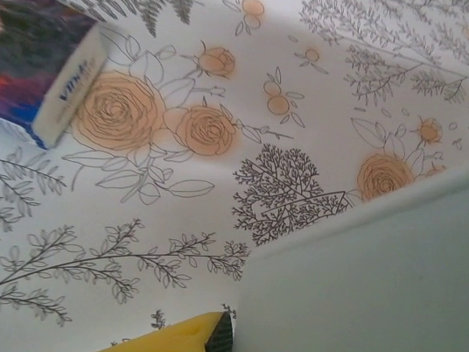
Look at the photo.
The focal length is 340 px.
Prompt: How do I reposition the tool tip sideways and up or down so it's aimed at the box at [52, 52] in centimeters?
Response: 8.7 cm to the left, 6.7 cm up

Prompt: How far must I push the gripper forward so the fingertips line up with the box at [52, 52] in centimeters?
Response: ~6.6 cm

